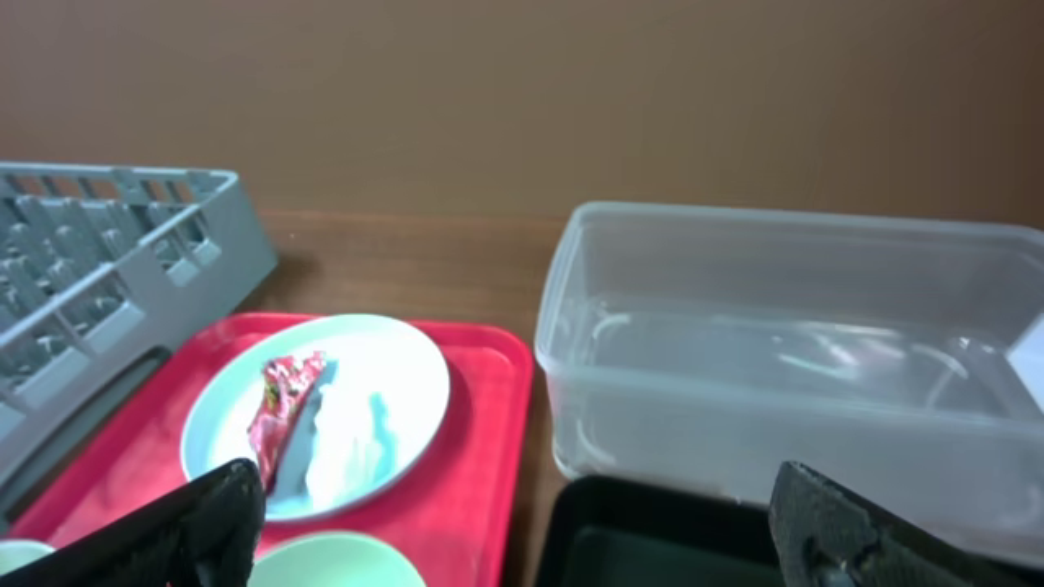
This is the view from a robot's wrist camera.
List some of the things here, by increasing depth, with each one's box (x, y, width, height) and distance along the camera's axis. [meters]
1. black plastic bin: [537, 476, 248, 111]; 0.308 m
2. red tray: [11, 313, 522, 274]; 0.323 m
3. gray dish rack: [0, 161, 276, 354]; 0.386 m
4. white plate: [181, 315, 269, 207]; 0.391 m
5. red wrapped candy: [248, 351, 78, 140]; 0.405 m
6. clear plastic container: [537, 204, 507, 362]; 0.419 m

